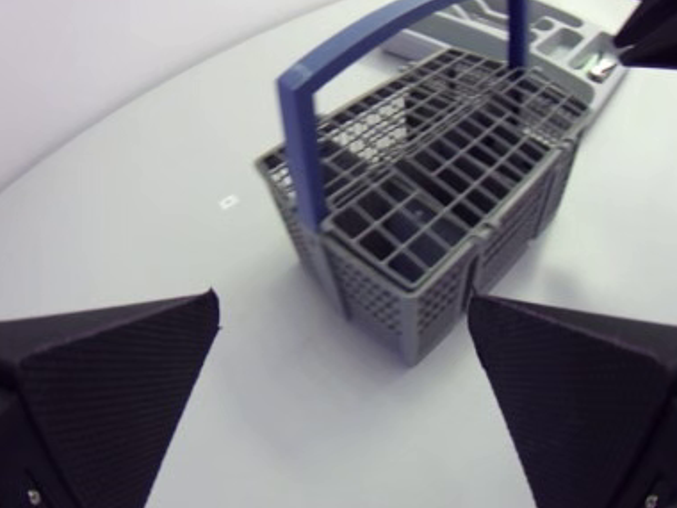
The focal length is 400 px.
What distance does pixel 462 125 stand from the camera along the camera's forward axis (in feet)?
0.84

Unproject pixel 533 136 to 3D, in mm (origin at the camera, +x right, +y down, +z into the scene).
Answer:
(132, -76, 241)

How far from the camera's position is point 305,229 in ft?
0.77

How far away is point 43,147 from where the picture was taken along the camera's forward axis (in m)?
0.56

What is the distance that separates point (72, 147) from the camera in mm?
559

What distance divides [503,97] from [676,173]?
0.929 feet

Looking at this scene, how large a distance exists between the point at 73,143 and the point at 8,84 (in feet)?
0.54

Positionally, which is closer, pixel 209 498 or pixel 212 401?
pixel 209 498

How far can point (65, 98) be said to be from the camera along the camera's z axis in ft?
1.75

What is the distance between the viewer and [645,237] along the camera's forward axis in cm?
30.8

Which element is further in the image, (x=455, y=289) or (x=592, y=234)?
(x=592, y=234)

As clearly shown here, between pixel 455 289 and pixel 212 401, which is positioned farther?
pixel 212 401

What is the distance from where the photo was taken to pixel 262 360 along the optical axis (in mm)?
311

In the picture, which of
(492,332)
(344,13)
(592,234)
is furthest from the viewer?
(344,13)

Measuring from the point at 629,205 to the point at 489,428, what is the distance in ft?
0.87

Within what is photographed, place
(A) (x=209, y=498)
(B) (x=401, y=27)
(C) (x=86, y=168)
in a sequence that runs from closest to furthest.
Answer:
1. (B) (x=401, y=27)
2. (A) (x=209, y=498)
3. (C) (x=86, y=168)

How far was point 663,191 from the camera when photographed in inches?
13.06

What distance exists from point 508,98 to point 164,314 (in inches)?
10.80

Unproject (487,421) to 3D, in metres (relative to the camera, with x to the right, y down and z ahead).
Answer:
(0.103, 0.121, 0.256)

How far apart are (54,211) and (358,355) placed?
1.525ft

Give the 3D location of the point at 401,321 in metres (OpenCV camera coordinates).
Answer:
(0.036, 0.040, 0.229)

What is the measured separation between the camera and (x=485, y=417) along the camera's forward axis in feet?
0.85

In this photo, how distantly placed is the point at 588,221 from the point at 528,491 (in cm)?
24.8
